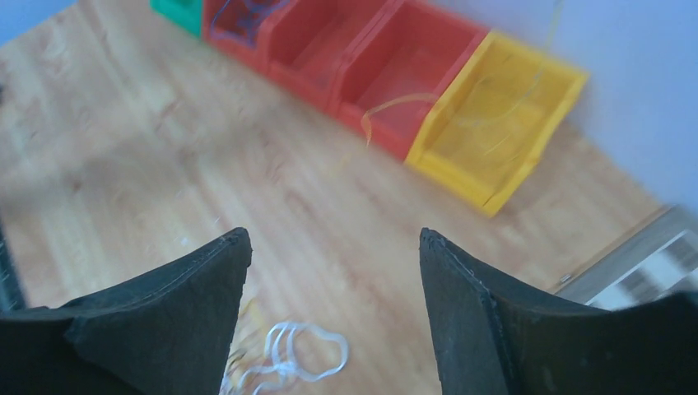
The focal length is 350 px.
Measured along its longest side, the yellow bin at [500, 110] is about 0.19 m.
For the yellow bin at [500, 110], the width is 0.12 m.
